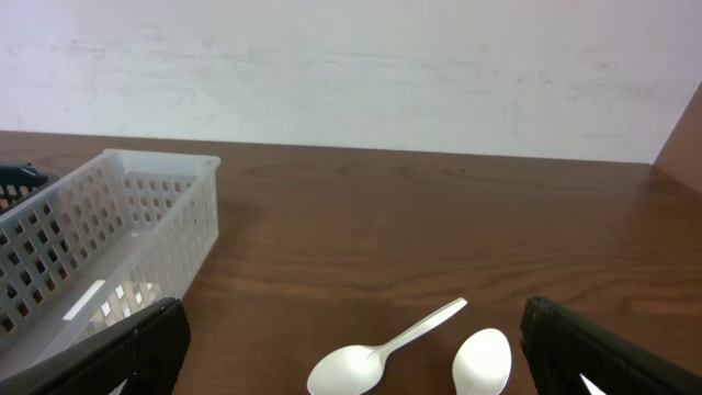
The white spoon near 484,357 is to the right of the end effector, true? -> Yes
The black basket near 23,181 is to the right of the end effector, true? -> No
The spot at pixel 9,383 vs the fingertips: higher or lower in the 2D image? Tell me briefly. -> In the 2D image, the spot at pixel 9,383 appears lower than the fingertips.
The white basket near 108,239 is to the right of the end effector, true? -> No
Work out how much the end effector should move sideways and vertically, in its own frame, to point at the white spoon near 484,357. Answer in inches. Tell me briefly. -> Go 4.1 in to the right and 6.1 in down.
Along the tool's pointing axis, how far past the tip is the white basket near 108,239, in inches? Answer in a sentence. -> In the pointing direction, the distance still to close between the jaws and the white basket near 108,239 is 9.4 in.
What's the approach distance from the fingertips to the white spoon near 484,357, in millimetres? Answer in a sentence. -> Only counting the approach direction, the white spoon near 484,357 is forward of the fingertip plane by 124 mm.
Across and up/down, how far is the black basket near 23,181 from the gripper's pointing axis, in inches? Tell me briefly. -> Shift 11.5 in to the left and 1.9 in down.
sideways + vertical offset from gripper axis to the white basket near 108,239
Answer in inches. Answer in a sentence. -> It's 9.8 in to the left and 4.7 in down in the gripper's frame.
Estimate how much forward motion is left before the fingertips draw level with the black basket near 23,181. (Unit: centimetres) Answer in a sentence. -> The along-axis distance from the fingertips to the black basket near 23,181 works out to 21.9 cm.
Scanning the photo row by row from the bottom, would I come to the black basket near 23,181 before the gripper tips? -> No.
